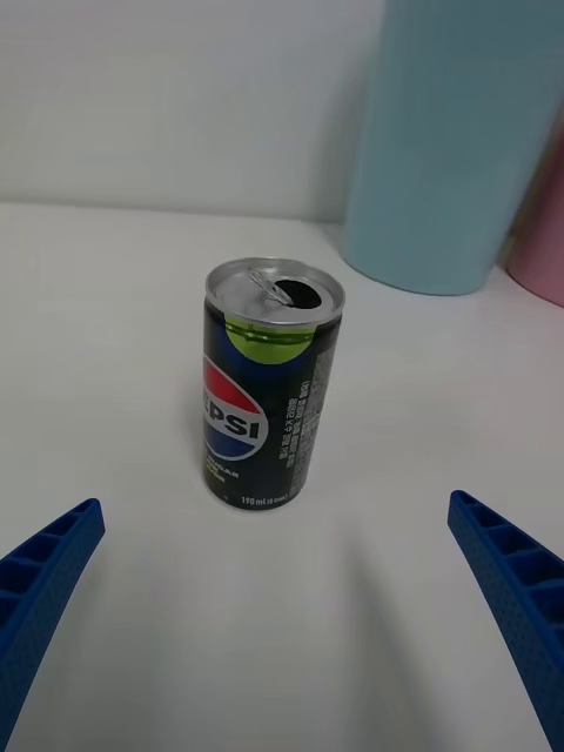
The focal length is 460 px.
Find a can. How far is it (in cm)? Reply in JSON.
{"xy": [269, 346], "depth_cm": 15.7}
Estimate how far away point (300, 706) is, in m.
0.15
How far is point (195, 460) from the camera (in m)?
0.23
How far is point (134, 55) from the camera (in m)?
0.42
